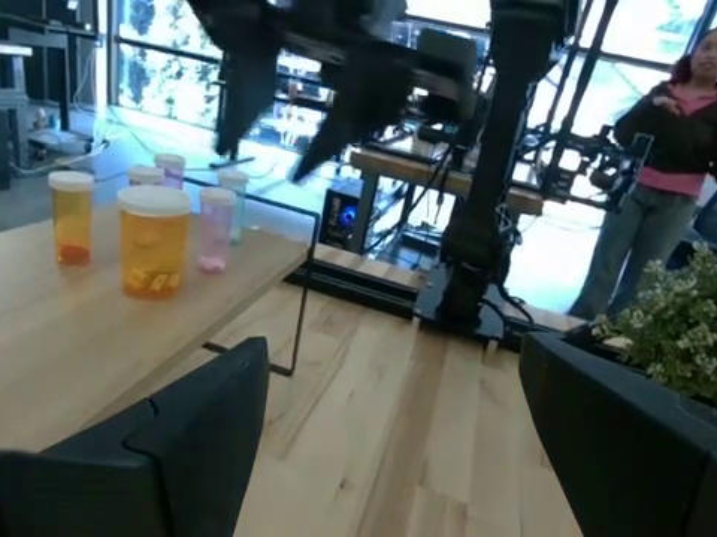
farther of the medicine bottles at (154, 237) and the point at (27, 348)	the medicine bottles at (154, 237)
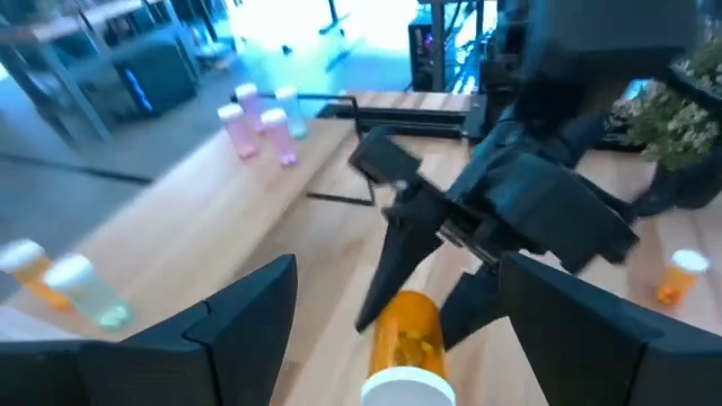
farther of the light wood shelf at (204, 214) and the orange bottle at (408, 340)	the light wood shelf
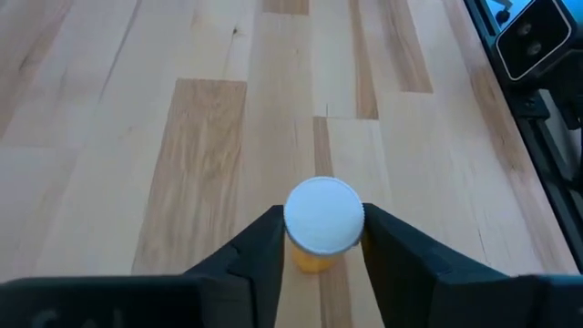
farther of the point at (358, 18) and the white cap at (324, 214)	the point at (358, 18)
